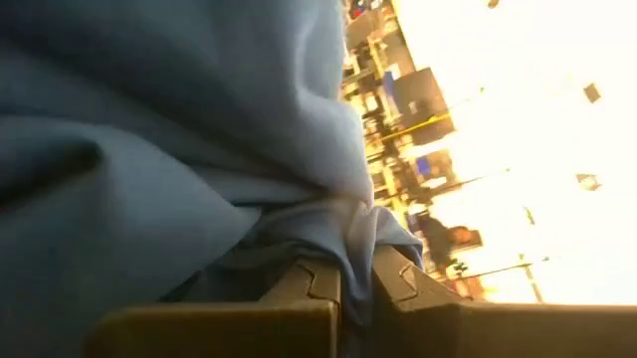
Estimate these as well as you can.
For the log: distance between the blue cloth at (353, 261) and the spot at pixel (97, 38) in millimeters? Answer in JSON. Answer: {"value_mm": 85}
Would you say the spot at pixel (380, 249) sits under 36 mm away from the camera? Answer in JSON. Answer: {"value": false}
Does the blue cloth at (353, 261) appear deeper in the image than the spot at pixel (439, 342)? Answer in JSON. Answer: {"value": true}
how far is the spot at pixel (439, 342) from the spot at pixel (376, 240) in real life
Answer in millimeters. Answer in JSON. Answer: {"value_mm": 43}
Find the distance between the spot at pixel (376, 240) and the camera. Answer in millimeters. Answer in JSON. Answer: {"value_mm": 88}
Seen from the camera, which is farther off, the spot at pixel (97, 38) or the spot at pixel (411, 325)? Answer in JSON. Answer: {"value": "spot at pixel (97, 38)"}
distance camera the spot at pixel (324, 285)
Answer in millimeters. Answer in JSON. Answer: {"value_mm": 64}
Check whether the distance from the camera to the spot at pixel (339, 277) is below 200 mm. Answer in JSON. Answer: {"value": true}
